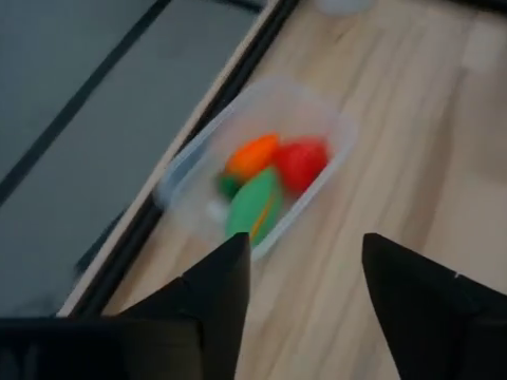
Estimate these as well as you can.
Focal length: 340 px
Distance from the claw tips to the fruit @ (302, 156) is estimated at 24.7 centimetres.
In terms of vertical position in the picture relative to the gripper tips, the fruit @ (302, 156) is further up.
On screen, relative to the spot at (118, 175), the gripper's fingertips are lower.
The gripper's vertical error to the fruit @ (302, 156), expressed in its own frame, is 2.9 centimetres down.
